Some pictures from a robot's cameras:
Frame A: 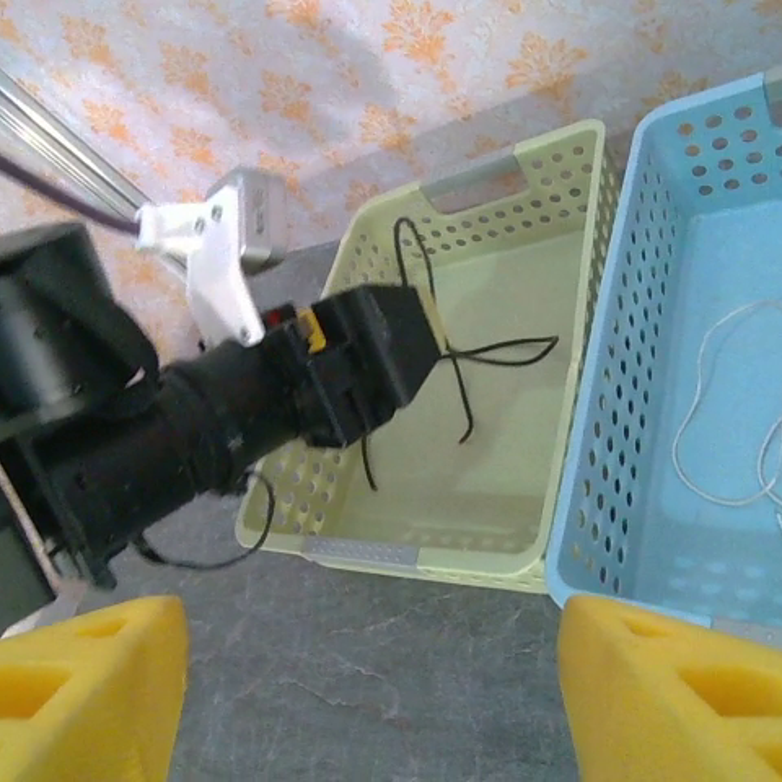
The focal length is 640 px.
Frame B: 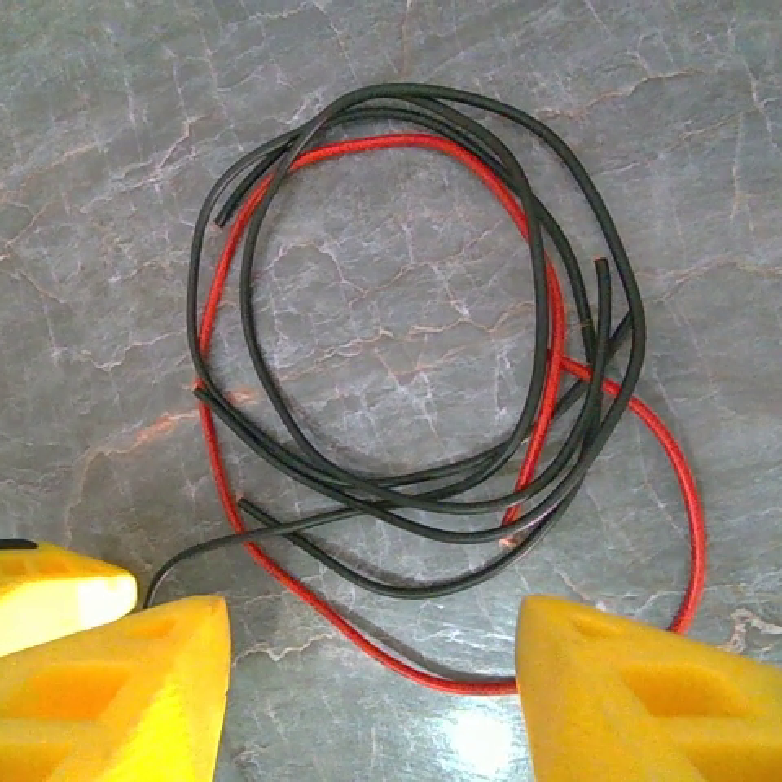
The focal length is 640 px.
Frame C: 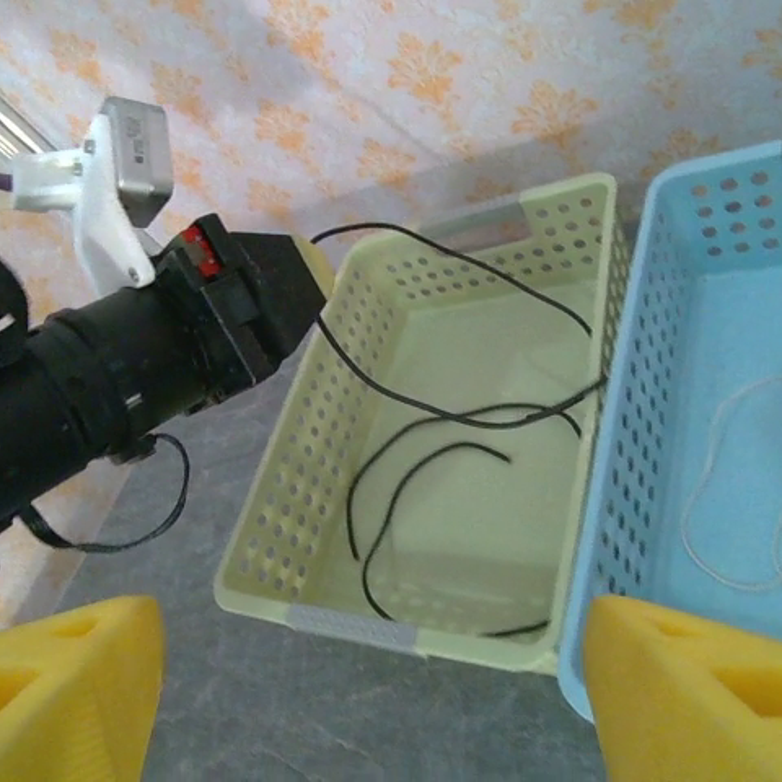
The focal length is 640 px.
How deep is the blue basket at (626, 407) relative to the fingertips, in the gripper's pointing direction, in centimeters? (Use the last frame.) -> about 20.2 cm
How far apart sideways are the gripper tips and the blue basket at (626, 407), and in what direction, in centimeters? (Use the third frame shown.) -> 12.2 cm right
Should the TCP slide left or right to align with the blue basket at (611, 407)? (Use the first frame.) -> right
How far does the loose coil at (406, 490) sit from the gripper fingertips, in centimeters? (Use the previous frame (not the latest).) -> about 9.9 cm
